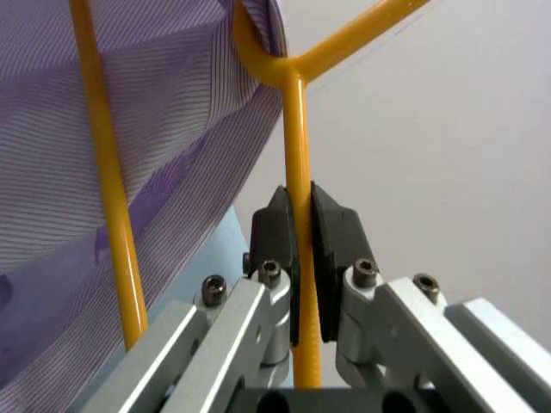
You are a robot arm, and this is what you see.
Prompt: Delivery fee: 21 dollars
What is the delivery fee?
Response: 21 dollars

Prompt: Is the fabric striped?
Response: Yes, the fabric has thin stripes.

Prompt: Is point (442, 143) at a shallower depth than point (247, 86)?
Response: no

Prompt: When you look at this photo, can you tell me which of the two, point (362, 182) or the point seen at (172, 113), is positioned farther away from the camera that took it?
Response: point (362, 182)

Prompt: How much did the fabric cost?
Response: I can't tell the fabric's cost from the photo.

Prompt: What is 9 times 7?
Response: 9 times 7 is 63.

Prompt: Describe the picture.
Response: A robotic gripper with black fingertips holds part of a yellow-orange frame, with striped purple and white fabric hanging beside it.

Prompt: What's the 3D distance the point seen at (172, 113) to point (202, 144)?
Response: 2.1 centimeters

